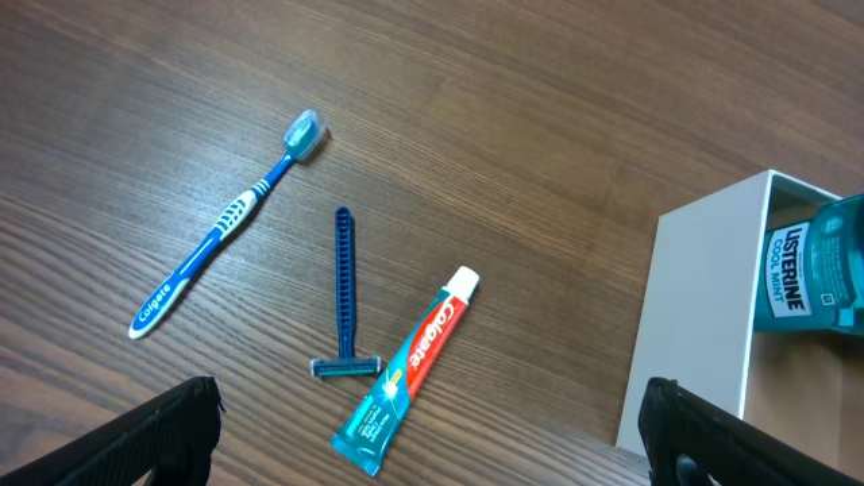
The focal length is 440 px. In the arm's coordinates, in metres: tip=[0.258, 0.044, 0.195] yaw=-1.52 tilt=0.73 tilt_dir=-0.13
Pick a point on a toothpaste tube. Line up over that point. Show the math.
Toothpaste tube: pixel (404, 371)
Going straight down, the gripper lands at: (380, 373)
Offset right in the image ~ 0.015 m
Offset up in the image ~ 0.001 m
Image right, in the arm's axes = (cos(yaw), sin(yaw)) = (cos(-1.52), sin(-1.52)) = (0.051, -0.999)
Image up, in the arm's axes = (-sin(yaw), cos(yaw)) = (0.999, 0.051)
Move = offset right * image right + offset up * image up = 0.015 * (0.051, -0.999) + 0.001 * (0.999, 0.051) = (0.002, -0.015) m
New position = tip + move = (0.258, 0.044) + (0.002, -0.015) = (0.260, 0.029) m
Length of the move = sqrt(0.002**2 + (-0.015)**2) = 0.015 m
Lined up before the move (within 0.02 m)? 0.015 < 0.02, so yes
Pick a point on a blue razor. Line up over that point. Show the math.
Blue razor: pixel (343, 297)
Going straight down, the gripper lands at: (380, 373)
Offset right in the image ~ -0.027 m
Offset up in the image ~ 0.048 m
Image right, in the arm's axes = (cos(yaw), sin(yaw)) = (cos(-1.52), sin(-1.52)) = (0.051, -0.999)
Image up, in the arm's axes = (-sin(yaw), cos(yaw)) = (0.999, 0.051)
Move = offset right * image right + offset up * image up = -0.027 * (0.051, -0.999) + 0.048 * (0.999, 0.051) = (0.047, 0.029) m
New position = tip + move = (0.258, 0.044) + (0.047, 0.029) = (0.305, 0.073) m
Length of the move = sqrt(0.047**2 + 0.029**2) = 0.055 m
Lined up before the move (within 0.02 m)? 0.055 >= 0.02, so no
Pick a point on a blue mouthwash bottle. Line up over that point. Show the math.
Blue mouthwash bottle: pixel (817, 263)
Going straight down, the gripper lands at: (380, 373)
Offset right in the image ~ 0.238 m
Offset up in the image ~ 0.063 m
Image right, in the arm's axes = (cos(yaw), sin(yaw)) = (cos(-1.52), sin(-1.52)) = (0.051, -0.999)
Image up, in the arm's axes = (-sin(yaw), cos(yaw)) = (0.999, 0.051)
Move = offset right * image right + offset up * image up = 0.238 * (0.051, -0.999) + 0.063 * (0.999, 0.051) = (0.075, -0.235) m
New position = tip + move = (0.258, 0.044) + (0.075, -0.235) = (0.333, -0.191) m
Length of the move = sqrt(0.075**2 + (-0.235)**2) = 0.247 m
Lined up before the move (within 0.02 m)? 0.247 >= 0.02, so no
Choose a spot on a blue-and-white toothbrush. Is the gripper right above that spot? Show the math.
Blue-and-white toothbrush: pixel (222, 222)
Going straight down, the gripper lands at: (380, 373)
Offset right in the image ~ -0.108 m
Offset up in the image ~ 0.095 m
Image right, in the arm's axes = (cos(yaw), sin(yaw)) = (cos(-1.52), sin(-1.52)) = (0.051, -0.999)
Image up, in the arm's axes = (-sin(yaw), cos(yaw)) = (0.999, 0.051)
Move = offset right * image right + offset up * image up = -0.108 * (0.051, -0.999) + 0.095 * (0.999, 0.051) = (0.089, 0.113) m
New position = tip + move = (0.258, 0.044) + (0.089, 0.113) = (0.347, 0.157) m
Length of the move = sqrt(0.089**2 + 0.113**2) = 0.144 m
Lined up (within 0.02 m)? 0.144 >= 0.02, so no
